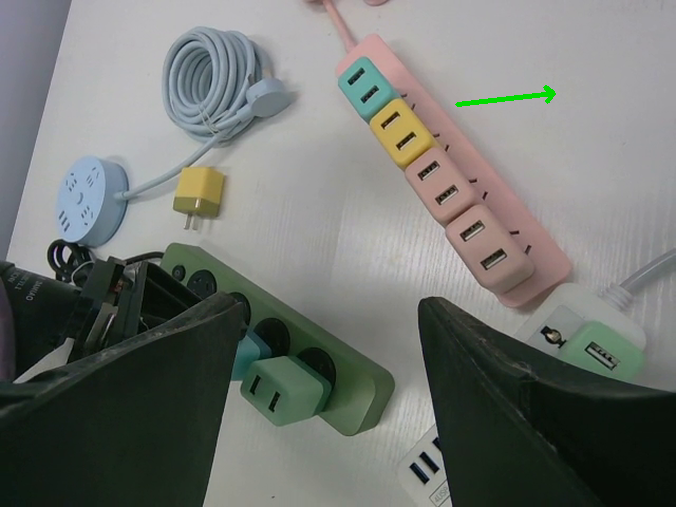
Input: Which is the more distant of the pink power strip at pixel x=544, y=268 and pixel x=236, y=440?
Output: pixel x=236, y=440
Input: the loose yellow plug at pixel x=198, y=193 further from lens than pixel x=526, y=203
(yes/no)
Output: yes
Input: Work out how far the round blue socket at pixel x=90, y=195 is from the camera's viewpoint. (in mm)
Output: 484
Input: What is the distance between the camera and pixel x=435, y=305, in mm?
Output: 128
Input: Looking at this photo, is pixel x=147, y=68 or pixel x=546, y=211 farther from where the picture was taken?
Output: pixel x=147, y=68
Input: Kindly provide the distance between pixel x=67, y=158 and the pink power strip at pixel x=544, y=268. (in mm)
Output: 626
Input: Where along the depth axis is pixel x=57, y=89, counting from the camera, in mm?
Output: 636
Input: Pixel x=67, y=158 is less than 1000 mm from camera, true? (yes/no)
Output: yes
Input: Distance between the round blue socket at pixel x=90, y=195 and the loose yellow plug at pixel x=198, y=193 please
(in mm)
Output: 184
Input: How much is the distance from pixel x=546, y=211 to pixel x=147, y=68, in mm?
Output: 497
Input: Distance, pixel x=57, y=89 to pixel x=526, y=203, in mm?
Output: 702
